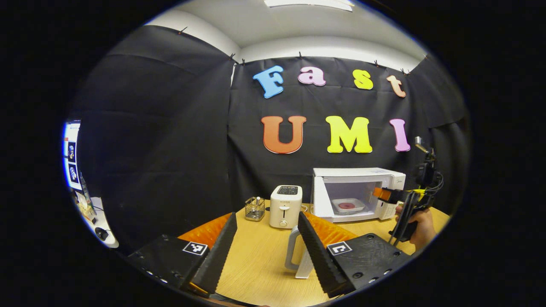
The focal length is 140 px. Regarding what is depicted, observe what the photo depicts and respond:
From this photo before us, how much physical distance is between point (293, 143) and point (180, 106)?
74.5 cm

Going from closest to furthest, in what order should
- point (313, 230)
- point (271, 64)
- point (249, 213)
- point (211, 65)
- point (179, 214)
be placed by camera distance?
1. point (313, 230)
2. point (249, 213)
3. point (179, 214)
4. point (211, 65)
5. point (271, 64)

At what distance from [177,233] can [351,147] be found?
1.261 metres

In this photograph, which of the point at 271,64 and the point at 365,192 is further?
the point at 271,64

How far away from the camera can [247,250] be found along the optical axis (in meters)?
0.301

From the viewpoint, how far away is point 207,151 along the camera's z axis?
0.776 metres

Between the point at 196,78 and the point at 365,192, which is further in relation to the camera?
the point at 196,78

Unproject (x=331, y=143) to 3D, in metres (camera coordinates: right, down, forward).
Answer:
(0.390, -0.086, 0.817)

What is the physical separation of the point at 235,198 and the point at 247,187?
0.141 meters

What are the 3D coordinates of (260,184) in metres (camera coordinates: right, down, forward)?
(-0.071, 0.226, 0.906)

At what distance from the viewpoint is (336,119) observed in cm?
81.6

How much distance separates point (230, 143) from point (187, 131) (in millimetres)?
341

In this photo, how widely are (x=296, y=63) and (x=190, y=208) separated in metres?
1.447

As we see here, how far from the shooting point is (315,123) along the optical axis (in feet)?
2.797

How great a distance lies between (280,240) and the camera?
366 millimetres

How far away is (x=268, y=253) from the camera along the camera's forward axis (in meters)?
0.296

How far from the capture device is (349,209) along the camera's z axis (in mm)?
463

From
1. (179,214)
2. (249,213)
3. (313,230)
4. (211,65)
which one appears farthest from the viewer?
(211,65)

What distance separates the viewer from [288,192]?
509 millimetres

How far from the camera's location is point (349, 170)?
22.47 inches

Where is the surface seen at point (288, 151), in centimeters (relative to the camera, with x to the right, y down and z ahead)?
(11.2, -3.0, 87.5)

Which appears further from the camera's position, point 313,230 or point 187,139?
point 187,139

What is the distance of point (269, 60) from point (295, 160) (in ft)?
3.338
